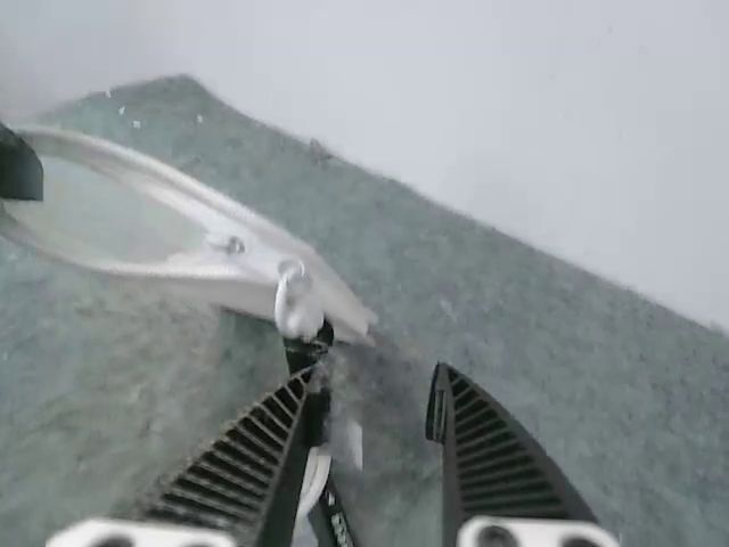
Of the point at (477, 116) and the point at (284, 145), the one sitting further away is the point at (284, 145).
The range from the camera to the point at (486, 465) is 9.1 cm.
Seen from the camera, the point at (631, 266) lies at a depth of 48.3 cm.
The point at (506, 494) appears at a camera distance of 8.4 cm.
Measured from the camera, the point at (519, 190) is 50.9 cm away.
